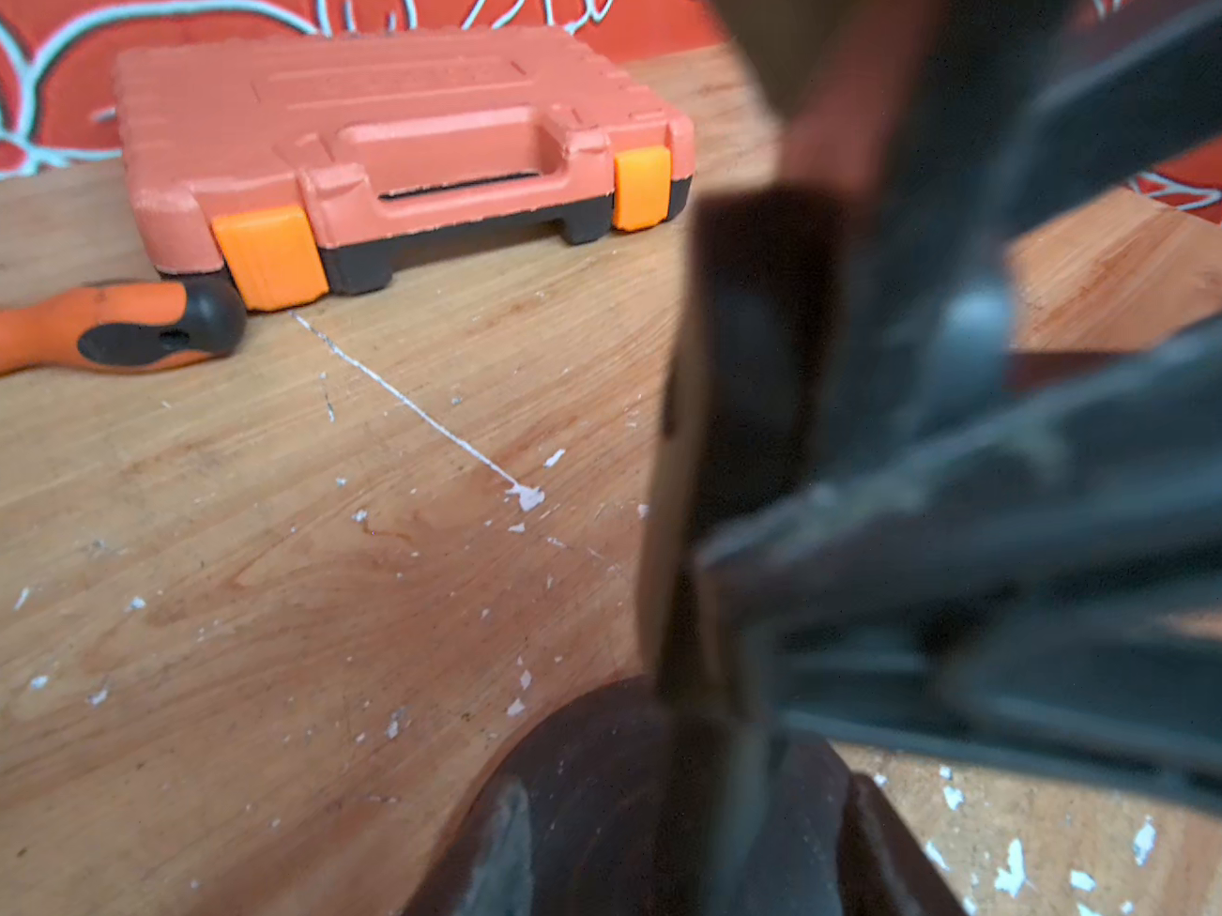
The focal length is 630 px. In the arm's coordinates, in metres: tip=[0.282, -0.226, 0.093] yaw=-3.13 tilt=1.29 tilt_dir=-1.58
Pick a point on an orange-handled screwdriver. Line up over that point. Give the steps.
Orange-handled screwdriver: at (123, 328)
Going straight down, the gripper lands at: (661, 906)
Gap right in the picture ≈ -0.210 m
Gap up in the picture ≈ 0.169 m
Picture right, in the arm's axes = (cos(yaw), sin(yaw)) = (cos(-3.13), sin(-3.13)) = (-1.000, -0.012)
Picture up, in the arm's axes = (-sin(yaw), cos(yaw)) = (0.012, -1.000)
Move = gap right × picture right + gap up × picture up = -0.210 × (-1.000, -0.012) + 0.169 × (0.012, -1.000) = (0.212, -0.166) m
New position = tip + move = (0.282, -0.226) + (0.212, -0.166) = (0.494, -0.392) m
Distance to move = √(0.212² + (-0.166)²) = 0.269 m
Already lined up (within 0.02 m)? 0.269 ≥ 0.02, so no
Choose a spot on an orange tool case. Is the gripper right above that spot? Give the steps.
Orange tool case: at (311, 152)
Going straight down, the gripper lands at: (661, 906)
Gap right in the picture ≈ -0.166 m
Gap up in the picture ≈ 0.257 m
Picture right, in the arm's axes = (cos(yaw), sin(yaw)) = (cos(-3.13), sin(-3.13)) = (-1.000, -0.012)
Picture up, in the arm's axes = (-sin(yaw), cos(yaw)) = (0.012, -1.000)
Move = gap right × picture right + gap up × picture up = -0.166 × (-1.000, -0.012) + 0.257 × (0.012, -1.000) = (0.169, -0.255) m
New position = tip + move = (0.282, -0.226) + (0.169, -0.255) = (0.451, -0.481) m
Distance to move = √(0.169² + (-0.255)²) = 0.306 m
Lined up (within 0.02 m)? 0.306 ≥ 0.02, so no
